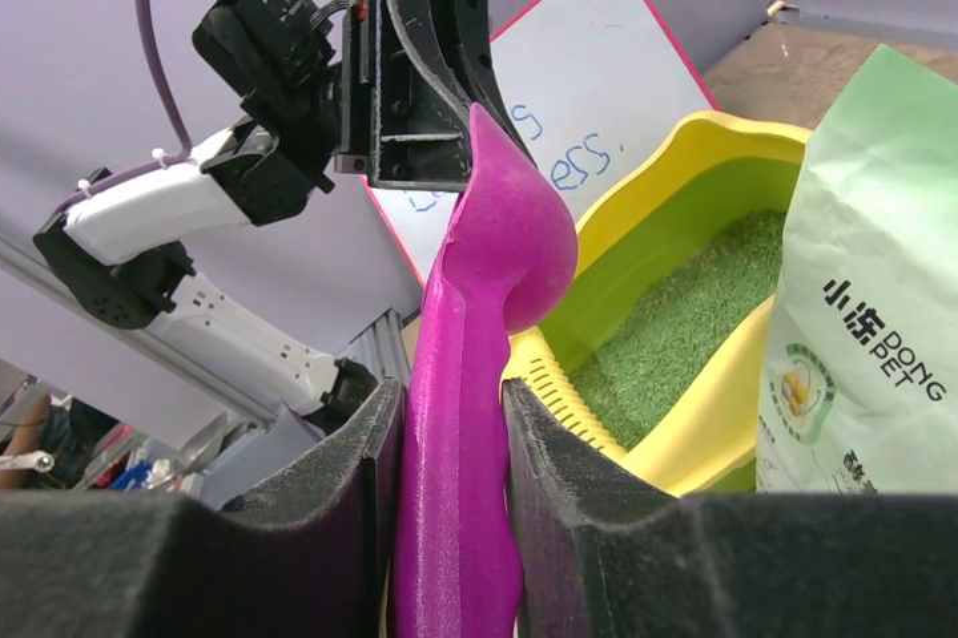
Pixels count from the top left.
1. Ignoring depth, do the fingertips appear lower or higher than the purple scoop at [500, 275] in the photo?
lower
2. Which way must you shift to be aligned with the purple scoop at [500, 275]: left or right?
right
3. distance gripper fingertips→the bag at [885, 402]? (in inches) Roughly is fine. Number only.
7
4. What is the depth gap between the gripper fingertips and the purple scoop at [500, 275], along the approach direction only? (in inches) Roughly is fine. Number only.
1
